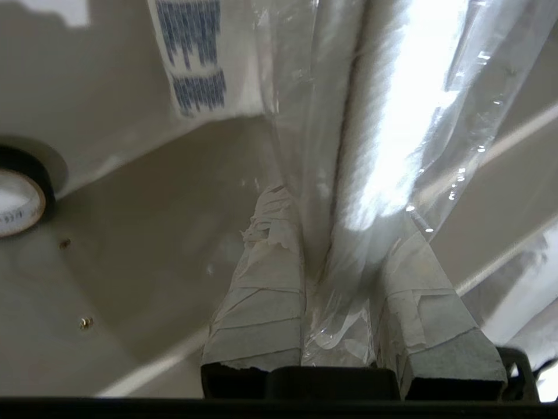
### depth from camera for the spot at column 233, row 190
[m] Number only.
0.267

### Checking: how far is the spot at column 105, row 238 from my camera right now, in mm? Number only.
257

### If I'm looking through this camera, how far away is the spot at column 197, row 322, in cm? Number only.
21.9

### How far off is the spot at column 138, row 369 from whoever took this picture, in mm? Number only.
206

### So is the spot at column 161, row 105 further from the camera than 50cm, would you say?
No.

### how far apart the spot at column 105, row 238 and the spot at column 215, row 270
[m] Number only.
0.081

